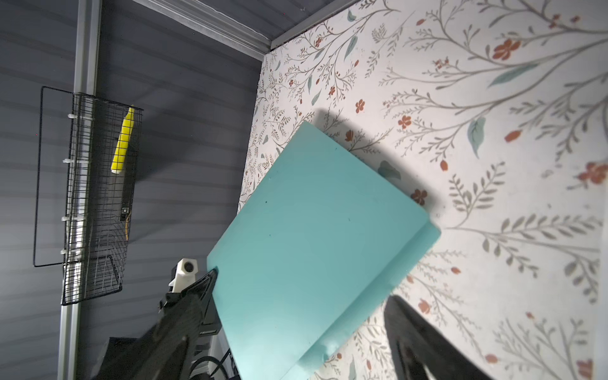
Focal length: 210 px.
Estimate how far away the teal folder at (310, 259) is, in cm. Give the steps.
True size ~ 29.8 cm
Edge pixels: (235, 360), (376, 172)
Apparent size = sqrt((376 - 235)**2 + (360 - 172)**2) = 235 px
Distance from the camera = focal length * true size / apparent size = 210 * 29.8 / 235 = 26.6 cm
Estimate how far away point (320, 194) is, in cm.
27.4
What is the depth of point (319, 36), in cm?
38.7
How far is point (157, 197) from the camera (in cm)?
58.5
